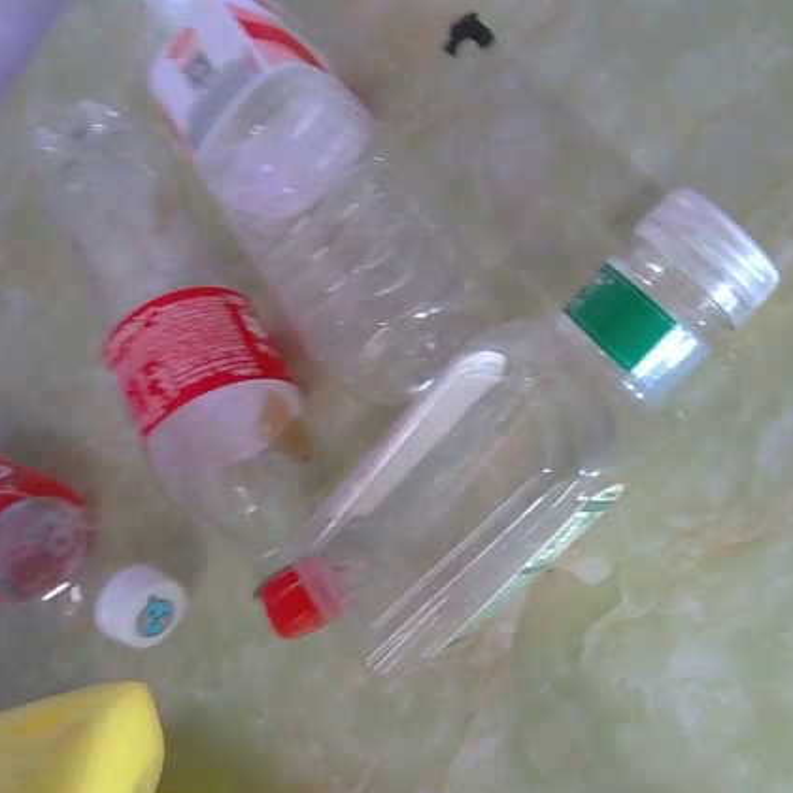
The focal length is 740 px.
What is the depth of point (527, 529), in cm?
20.9
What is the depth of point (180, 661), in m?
0.331
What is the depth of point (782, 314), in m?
0.226
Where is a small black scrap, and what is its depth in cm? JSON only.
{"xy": [472, 36], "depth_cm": 28.3}
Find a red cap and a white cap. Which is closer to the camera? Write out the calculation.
Red cap: at (301, 601), depth: about 25.3 cm
White cap: at (140, 605), depth: about 29.3 cm
Compare the depths: 25.3 < 29.3
Closer: red cap
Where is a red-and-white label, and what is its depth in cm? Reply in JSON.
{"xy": [231, 59], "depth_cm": 25.8}
